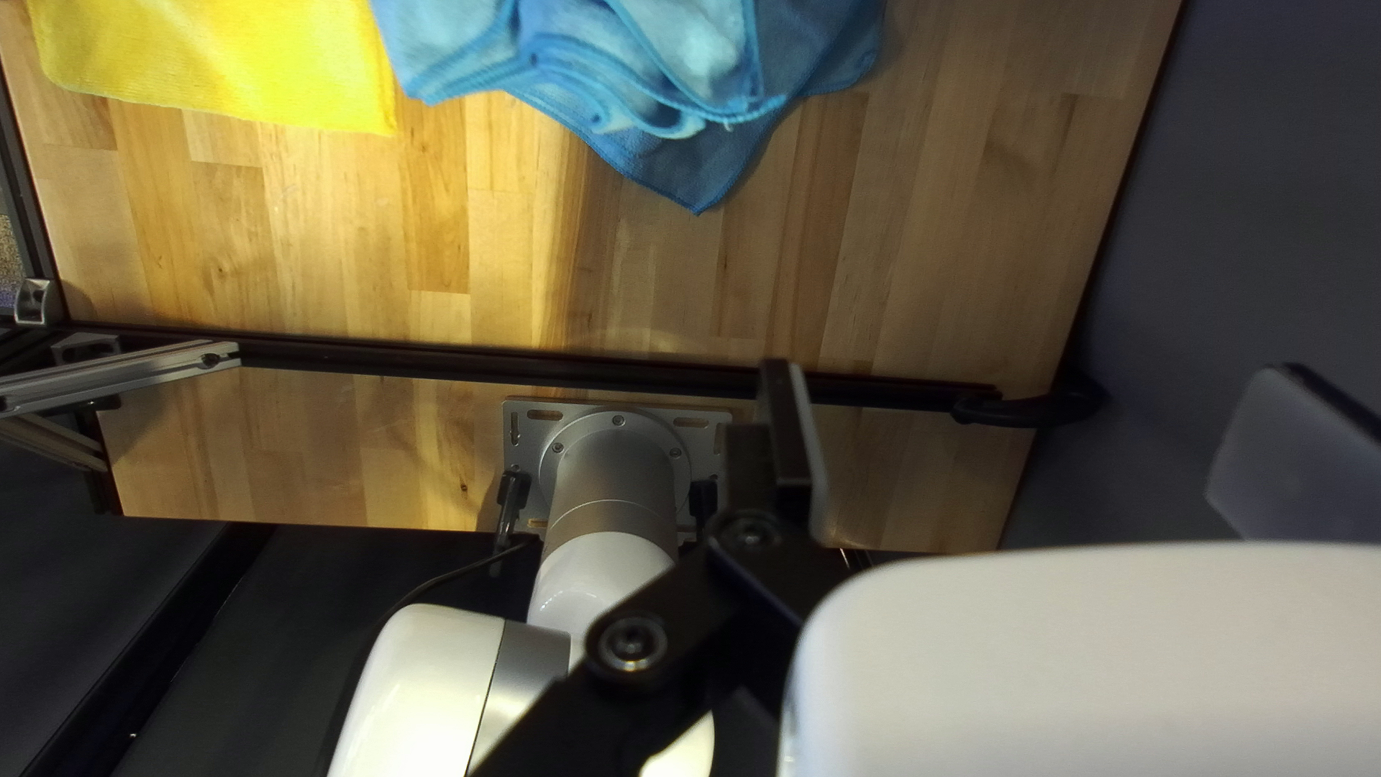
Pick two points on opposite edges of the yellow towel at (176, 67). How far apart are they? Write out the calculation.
Actual size ≈ 21.1 cm
Edge pixels: (42, 67), (390, 67)
Apparent size = 390 - 42 = 348 px
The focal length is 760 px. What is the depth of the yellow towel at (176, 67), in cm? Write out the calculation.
Depth = focal length * actual size / apparent size = 760 * 21.1 / 348 = 46.1 cm
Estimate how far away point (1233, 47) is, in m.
0.469
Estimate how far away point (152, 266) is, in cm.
54.4
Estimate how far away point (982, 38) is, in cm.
52.3
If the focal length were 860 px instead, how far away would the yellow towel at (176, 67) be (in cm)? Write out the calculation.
Depth = focal length * actual size / apparent size = 860 * 21.1 / 348 = 52.1 cm
